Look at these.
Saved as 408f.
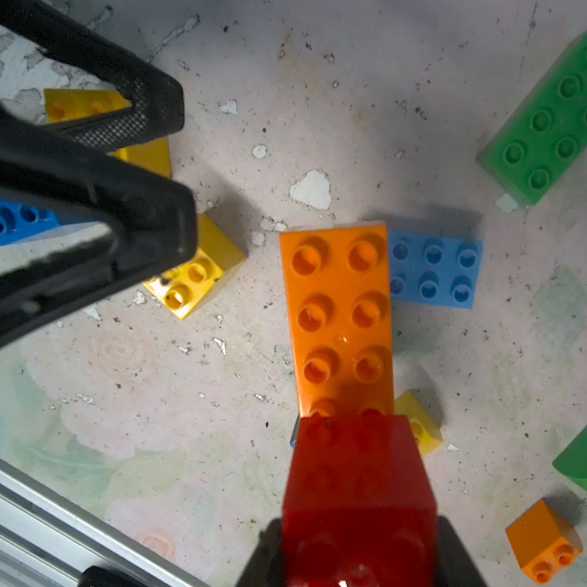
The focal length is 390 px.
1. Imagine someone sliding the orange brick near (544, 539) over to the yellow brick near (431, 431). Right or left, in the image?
Left
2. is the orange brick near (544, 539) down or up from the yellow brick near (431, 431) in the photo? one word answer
Down
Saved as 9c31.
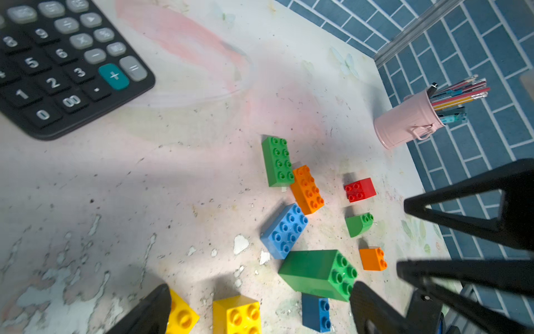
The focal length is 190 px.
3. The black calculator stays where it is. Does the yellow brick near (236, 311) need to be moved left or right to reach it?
Left
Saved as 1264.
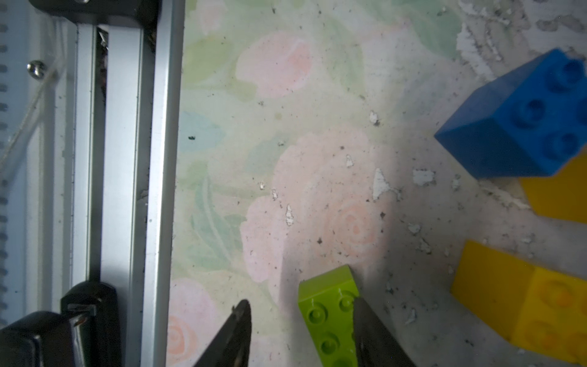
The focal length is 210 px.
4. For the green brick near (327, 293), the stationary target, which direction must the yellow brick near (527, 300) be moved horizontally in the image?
Left
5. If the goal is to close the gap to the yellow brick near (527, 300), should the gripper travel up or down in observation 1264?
Up
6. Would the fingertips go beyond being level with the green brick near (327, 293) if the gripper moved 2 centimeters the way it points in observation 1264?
Yes
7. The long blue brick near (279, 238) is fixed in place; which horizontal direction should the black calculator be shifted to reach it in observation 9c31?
Right
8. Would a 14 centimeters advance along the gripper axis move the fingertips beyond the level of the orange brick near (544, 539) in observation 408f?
Yes
